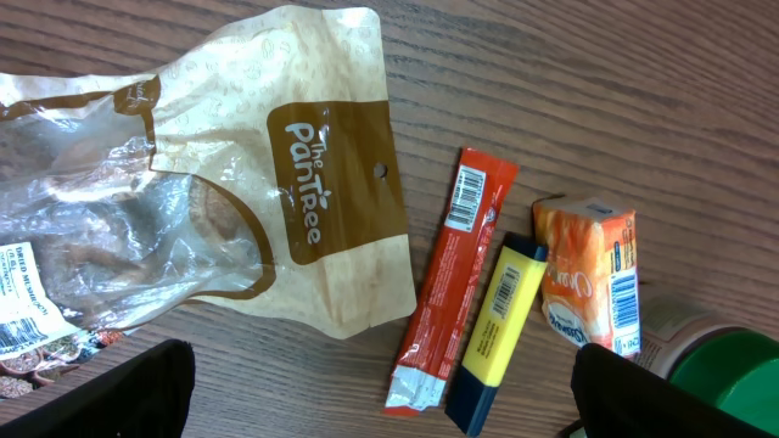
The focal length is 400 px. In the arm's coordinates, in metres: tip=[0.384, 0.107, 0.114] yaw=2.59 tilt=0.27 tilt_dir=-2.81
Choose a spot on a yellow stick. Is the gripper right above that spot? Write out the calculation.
Yellow stick: pixel (502, 313)
Going straight down, the gripper lands at: (350, 245)
Error right in the image ≈ 0.081 m
Error up in the image ≈ -0.042 m
Image right, in the arm's axes = (cos(yaw), sin(yaw)) = (cos(2.59), sin(2.59)) = (-0.852, 0.524)
Image up, in the arm's axes = (-sin(yaw), cos(yaw)) = (-0.524, -0.852)
Move = error right × image right + error up × image up = 0.081 × (-0.852, 0.524) + (-0.042) × (-0.524, -0.852) = (-0.047, 0.078) m
New position = tip + move = (0.384, 0.107) + (-0.047, 0.078) = (0.337, 0.185) m
Length of the move = √((-0.047)² + 0.078²) = 0.091 m
Lined up (within 0.02 m)? 0.091 ≥ 0.02, so no
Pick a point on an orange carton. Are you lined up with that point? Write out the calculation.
Orange carton: pixel (594, 286)
Going straight down, the gripper lands at: (350, 245)
Error right in the image ≈ 0.110 m
Error up in the image ≈ -0.015 m
Image right, in the arm's axes = (cos(yaw), sin(yaw)) = (cos(2.59), sin(2.59)) = (-0.852, 0.524)
Image up, in the arm's axes = (-sin(yaw), cos(yaw)) = (-0.524, -0.852)
Move = error right × image right + error up × image up = 0.110 × (-0.852, 0.524) + (-0.015) × (-0.524, -0.852) = (-0.086, 0.070) m
New position = tip + move = (0.384, 0.107) + (-0.086, 0.070) = (0.298, 0.177) m
Length of the move = √((-0.086)² + 0.070²) = 0.111 m
Lined up (within 0.02 m)? 0.111 ≥ 0.02, so no
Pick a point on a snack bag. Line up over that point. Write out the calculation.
Snack bag: pixel (244, 183)
Going straight down, the gripper lands at: (350, 245)
Error right in the image ≈ -0.045 m
Error up in the image ≈ 0.032 m
Image right, in the arm's axes = (cos(yaw), sin(yaw)) = (cos(2.59), sin(2.59)) = (-0.852, 0.524)
Image up, in the arm's axes = (-sin(yaw), cos(yaw)) = (-0.524, -0.852)
Move = error right × image right + error up × image up = -0.045 × (-0.852, 0.524) + 0.032 × (-0.524, -0.852) = (0.022, -0.051) m
New position = tip + move = (0.384, 0.107) + (0.022, -0.051) = (0.406, 0.056) m
Length of the move = √(0.022² + (-0.051)²) = 0.056 m
Already lined up (within 0.02 m)? 0.056 ≥ 0.02, so no
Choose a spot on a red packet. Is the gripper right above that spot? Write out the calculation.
Red packet: pixel (444, 274)
Going straight down, the gripper lands at: (350, 245)
Error right in the image ≈ 0.050 m
Error up in the image ≈ -0.021 m
Image right, in the arm's axes = (cos(yaw), sin(yaw)) = (cos(2.59), sin(2.59)) = (-0.852, 0.524)
Image up, in the arm's axes = (-sin(yaw), cos(yaw)) = (-0.524, -0.852)
Move = error right × image right + error up × image up = 0.050 × (-0.852, 0.524) + (-0.021) × (-0.524, -0.852) = (-0.032, 0.044) m
New position = tip + move = (0.384, 0.107) + (-0.032, 0.044) = (0.352, 0.151) m
Length of the move = √((-0.032)² + 0.044²) = 0.054 m
Lined up (within 0.02 m)? 0.054 ≥ 0.02, so no
